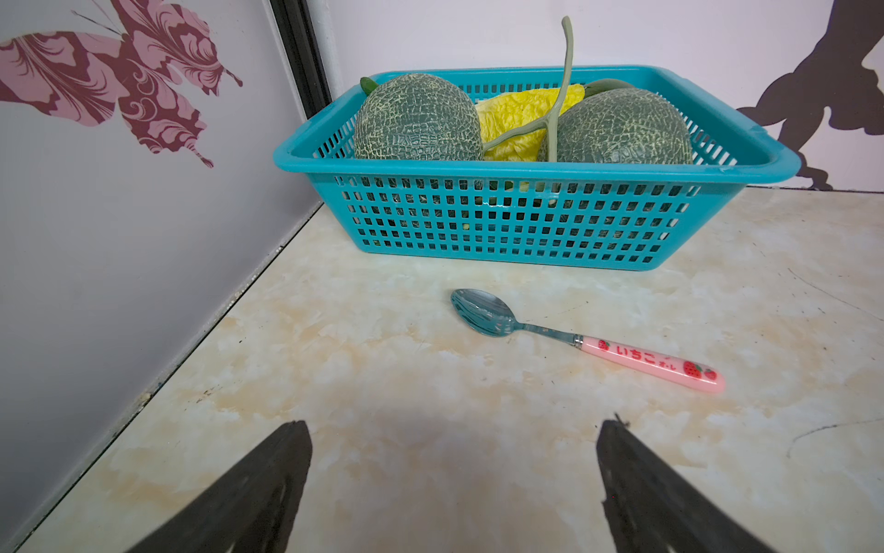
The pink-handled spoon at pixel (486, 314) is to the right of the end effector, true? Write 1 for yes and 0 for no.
1

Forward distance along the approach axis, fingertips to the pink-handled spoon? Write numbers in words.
twelve centimetres

